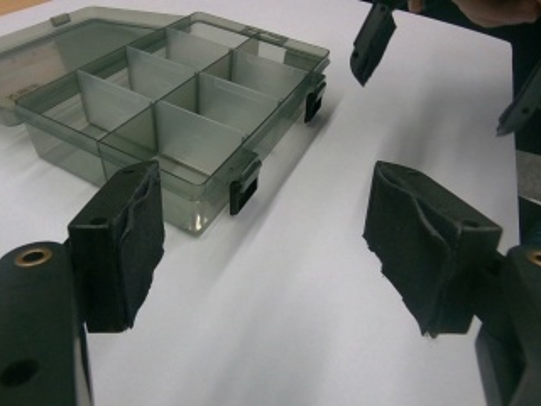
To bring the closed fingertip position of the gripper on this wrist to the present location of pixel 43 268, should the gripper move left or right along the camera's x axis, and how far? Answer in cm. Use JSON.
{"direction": "left", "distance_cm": 4.3}

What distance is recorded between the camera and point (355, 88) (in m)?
0.359

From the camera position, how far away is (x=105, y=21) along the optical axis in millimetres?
393

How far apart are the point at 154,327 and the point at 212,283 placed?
0.035 metres

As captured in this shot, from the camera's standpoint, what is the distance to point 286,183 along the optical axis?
0.247 metres

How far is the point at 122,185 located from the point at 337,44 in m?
0.403

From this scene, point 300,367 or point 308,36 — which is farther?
point 308,36

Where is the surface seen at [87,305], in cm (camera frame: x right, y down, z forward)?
(-3.8, 2.1, 7.3)

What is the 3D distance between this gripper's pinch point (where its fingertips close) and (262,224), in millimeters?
107

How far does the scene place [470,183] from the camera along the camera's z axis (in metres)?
0.276

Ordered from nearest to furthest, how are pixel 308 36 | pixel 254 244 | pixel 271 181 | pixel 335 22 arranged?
pixel 254 244 < pixel 271 181 < pixel 308 36 < pixel 335 22

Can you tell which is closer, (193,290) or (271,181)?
(193,290)

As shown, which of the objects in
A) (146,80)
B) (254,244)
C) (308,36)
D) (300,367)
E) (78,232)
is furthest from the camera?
(308,36)

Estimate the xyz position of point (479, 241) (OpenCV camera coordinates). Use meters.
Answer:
(0.041, 0.007, 0.075)

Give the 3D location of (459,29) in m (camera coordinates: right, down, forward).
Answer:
(0.263, -0.243, 0.535)

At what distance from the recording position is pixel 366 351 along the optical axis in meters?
0.173

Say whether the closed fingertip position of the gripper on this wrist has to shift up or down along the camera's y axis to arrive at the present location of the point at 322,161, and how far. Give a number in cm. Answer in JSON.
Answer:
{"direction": "up", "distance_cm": 3.2}

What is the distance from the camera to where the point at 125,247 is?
75 millimetres

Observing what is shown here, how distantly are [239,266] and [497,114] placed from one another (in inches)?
12.01

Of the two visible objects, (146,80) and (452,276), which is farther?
(146,80)

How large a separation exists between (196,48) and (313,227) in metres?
0.180

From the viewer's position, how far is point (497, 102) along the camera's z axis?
0.379m

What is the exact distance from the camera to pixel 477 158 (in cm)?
30.2

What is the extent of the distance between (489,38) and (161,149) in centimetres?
49.9

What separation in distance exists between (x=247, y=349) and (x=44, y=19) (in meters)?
0.413

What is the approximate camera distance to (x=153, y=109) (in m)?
0.218

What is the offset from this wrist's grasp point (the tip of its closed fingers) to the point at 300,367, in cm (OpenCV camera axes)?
(1.2, 7.0, 5.0)
